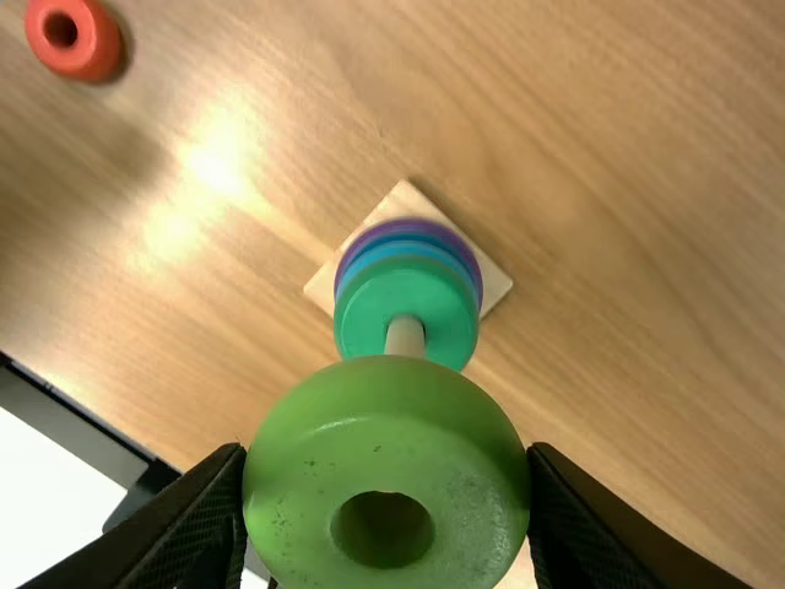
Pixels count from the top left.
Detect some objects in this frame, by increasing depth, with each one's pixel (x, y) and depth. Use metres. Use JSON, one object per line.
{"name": "blue ring", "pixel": [409, 236], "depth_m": 0.216}
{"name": "red ring", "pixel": [79, 39], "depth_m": 0.237}

